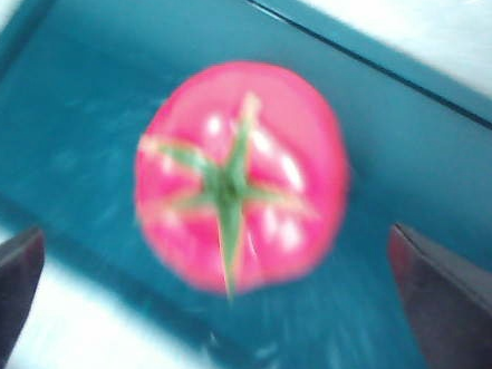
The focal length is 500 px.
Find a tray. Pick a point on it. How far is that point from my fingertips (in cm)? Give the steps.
Where the fingertips would meet: at (220, 241), depth: about 12.3 cm
Tray: at (51, 77), depth: about 23.4 cm
Forward = object depth - fingertip depth = 23.4 - 12.3 = 11.1 cm
Right of the fingertips: about -7.7 cm
Down from the fingertips: about -5.0 cm
Distance = sqrt(forward^2 + right^2 + down^2) = sqrt(11.1^2 + (-7.7)^2 + (-5.0)^2) = 14.4 cm
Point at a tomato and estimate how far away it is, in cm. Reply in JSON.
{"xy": [238, 176], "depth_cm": 15.4}
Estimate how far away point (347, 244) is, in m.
0.214
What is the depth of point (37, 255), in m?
0.121
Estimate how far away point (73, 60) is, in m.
0.235
